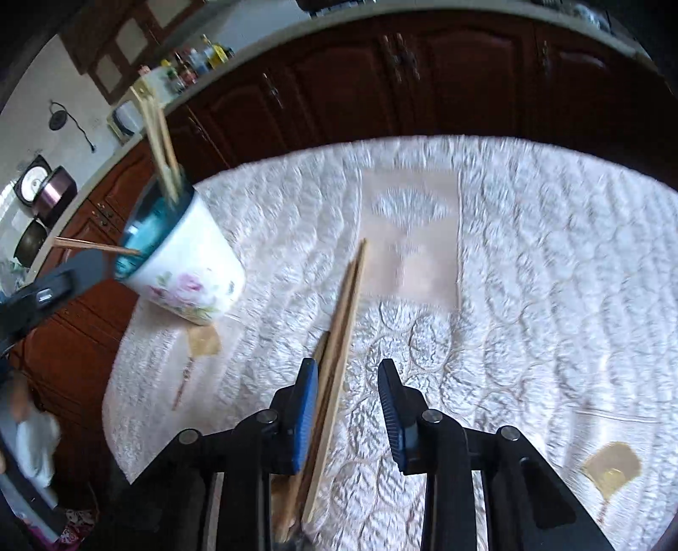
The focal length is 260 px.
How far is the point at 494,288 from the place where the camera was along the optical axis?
0.577 feet

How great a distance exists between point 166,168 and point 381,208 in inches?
8.56

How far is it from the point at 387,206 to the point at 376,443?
20.4cm

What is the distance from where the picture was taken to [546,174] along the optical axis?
0.537 feet

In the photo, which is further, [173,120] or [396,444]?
[173,120]

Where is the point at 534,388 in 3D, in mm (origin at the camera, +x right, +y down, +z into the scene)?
(127, 57, 131)

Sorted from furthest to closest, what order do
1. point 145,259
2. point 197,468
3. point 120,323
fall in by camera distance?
point 120,323 → point 145,259 → point 197,468

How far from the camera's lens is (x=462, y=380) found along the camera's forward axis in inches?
6.07

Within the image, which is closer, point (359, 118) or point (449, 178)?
point (449, 178)

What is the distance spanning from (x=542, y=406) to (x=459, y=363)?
69mm

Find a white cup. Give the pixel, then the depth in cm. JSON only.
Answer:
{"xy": [191, 271], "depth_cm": 20.4}

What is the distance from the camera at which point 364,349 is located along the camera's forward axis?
0.19 meters

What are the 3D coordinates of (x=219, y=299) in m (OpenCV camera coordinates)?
(-0.124, -0.003, 0.248)

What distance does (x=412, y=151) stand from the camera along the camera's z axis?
0.22 metres

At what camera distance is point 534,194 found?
0.562 feet

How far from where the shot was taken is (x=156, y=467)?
0.162 ft

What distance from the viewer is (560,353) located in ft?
0.44

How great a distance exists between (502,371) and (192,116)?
1.21m
